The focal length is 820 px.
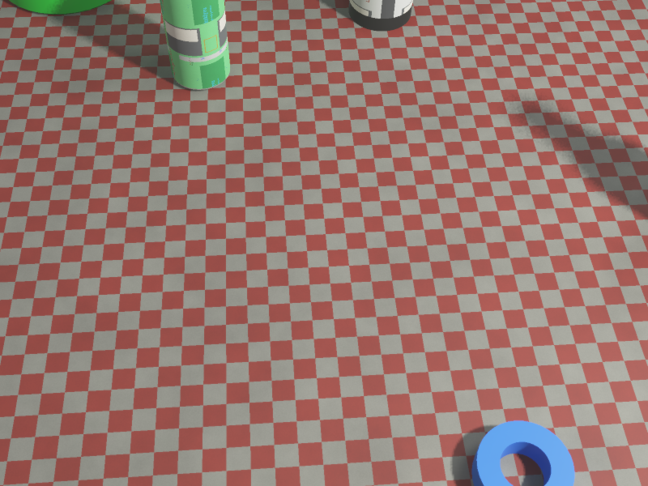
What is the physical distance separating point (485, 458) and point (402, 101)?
344 mm

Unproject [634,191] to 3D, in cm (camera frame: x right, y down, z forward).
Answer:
(25.7, -4.3, 67.6)

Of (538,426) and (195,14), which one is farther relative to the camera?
(195,14)

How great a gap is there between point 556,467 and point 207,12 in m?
0.438

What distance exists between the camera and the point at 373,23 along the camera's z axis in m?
0.786

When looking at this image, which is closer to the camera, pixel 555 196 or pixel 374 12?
pixel 555 196

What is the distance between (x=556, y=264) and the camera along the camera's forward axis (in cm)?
62.9

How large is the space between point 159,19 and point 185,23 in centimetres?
13.5

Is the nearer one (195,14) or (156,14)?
(195,14)

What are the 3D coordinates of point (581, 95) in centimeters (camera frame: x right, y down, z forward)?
(23.5, -13.4, 74.3)

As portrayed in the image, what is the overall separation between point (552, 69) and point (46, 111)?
0.462 meters

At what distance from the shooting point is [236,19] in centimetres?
79.8

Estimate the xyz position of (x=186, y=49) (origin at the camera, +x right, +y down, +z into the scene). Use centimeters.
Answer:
(-11.7, -16.5, 69.6)

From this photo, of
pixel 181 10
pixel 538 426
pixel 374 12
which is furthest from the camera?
pixel 374 12

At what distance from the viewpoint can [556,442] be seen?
0.522m

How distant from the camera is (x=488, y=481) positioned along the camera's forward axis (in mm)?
505

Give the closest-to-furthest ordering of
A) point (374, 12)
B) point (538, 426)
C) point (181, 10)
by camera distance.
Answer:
point (538, 426), point (181, 10), point (374, 12)

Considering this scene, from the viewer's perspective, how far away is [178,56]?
706mm

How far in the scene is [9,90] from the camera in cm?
73.1

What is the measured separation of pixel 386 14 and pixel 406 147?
0.155 metres

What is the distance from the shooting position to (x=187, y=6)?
659 millimetres

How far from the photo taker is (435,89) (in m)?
0.744

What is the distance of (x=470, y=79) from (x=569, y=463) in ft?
1.234
